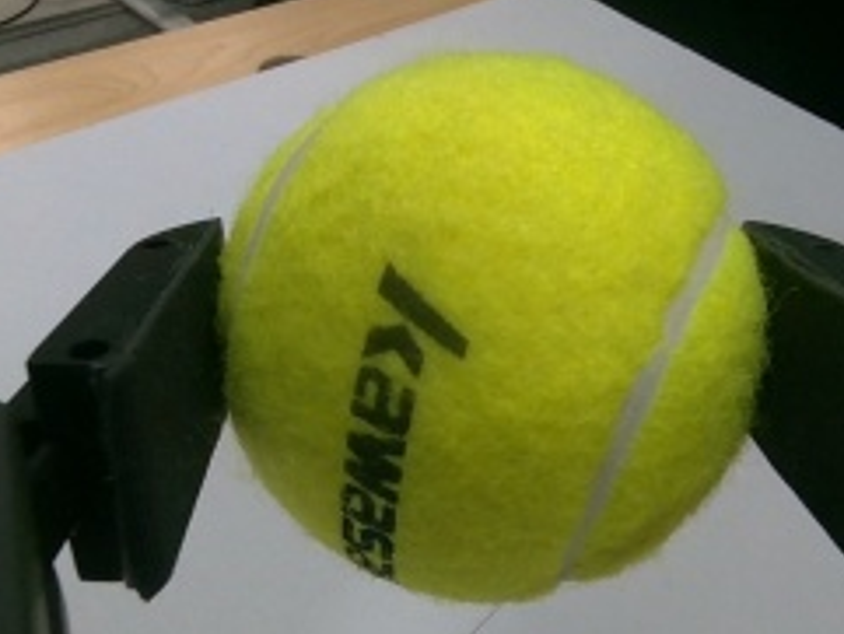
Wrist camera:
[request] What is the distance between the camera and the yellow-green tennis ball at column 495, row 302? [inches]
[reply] 3.0 in
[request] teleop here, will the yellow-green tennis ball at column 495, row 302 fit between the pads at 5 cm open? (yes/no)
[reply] no
